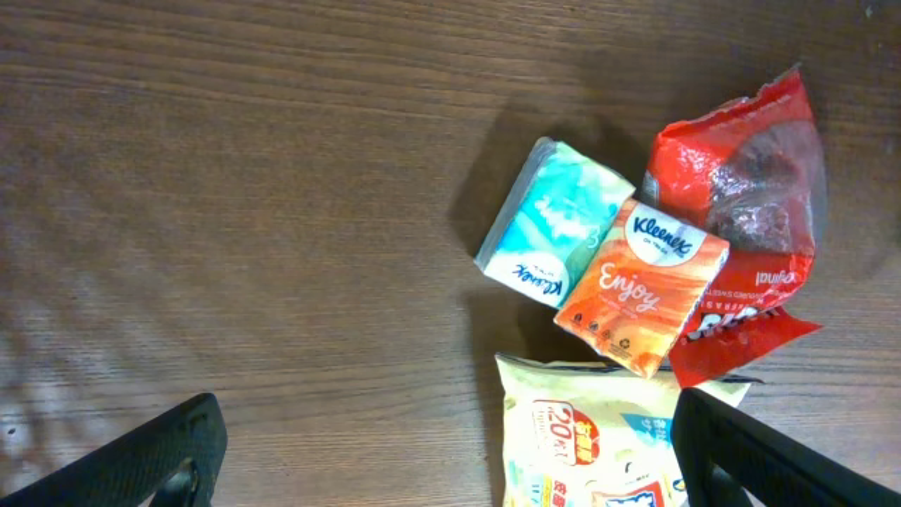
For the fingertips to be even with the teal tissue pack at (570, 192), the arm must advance 14 cm.
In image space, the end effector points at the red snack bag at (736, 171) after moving up.
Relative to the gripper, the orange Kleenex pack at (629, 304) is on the right.
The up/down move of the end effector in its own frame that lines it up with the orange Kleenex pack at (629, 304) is 5 cm down.
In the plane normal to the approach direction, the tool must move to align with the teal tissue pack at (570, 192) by 6 cm right and 0 cm up.
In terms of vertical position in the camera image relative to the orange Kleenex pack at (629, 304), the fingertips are further down.
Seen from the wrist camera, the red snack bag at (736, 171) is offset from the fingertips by 14 cm right.
